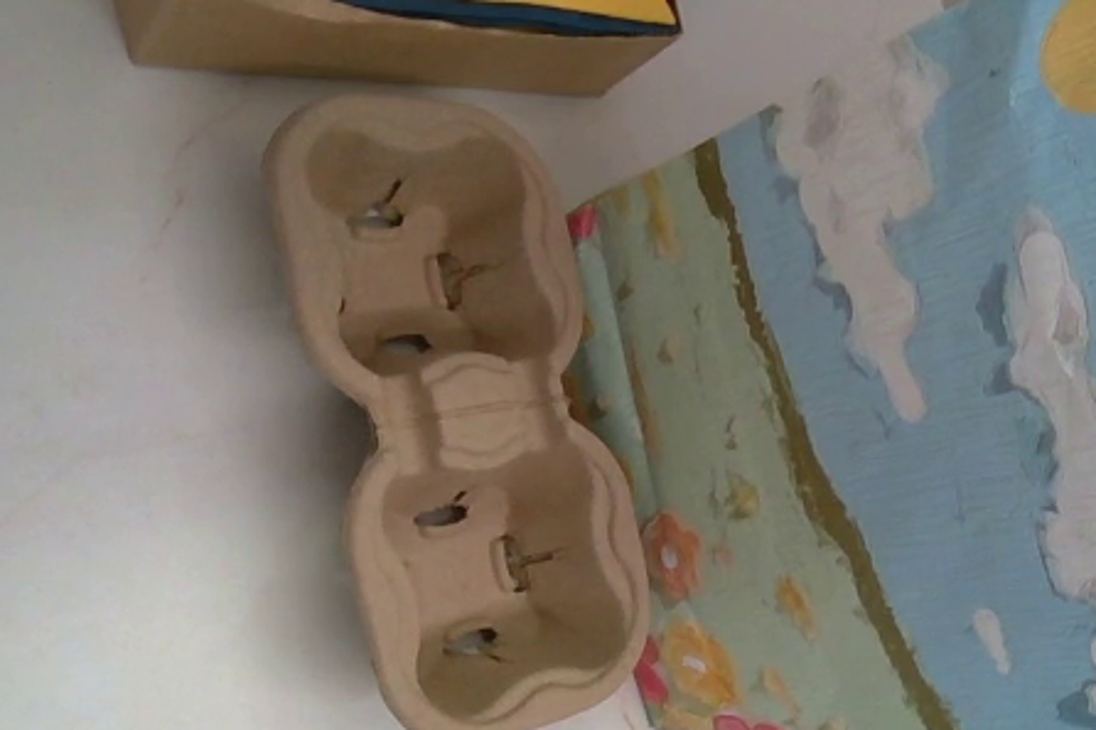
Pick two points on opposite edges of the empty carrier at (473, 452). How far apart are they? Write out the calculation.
Real size ≈ 20.9 cm
Edges: (393, 98), (535, 726)
Apparent size = sqrt((535 - 393)^2 + (726 - 98)^2) = 644 px
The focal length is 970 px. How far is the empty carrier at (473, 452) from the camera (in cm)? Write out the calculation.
Distance = focal length * real size / apparent size = 970 * 20.9 / 644 = 31.5 cm
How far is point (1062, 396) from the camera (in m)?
0.24
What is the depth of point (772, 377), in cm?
29.6
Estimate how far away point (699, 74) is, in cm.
49.1
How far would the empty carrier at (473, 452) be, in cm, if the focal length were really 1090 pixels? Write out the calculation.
Distance = focal length * real size / apparent size = 1090 * 20.9 / 644 = 35.4 cm
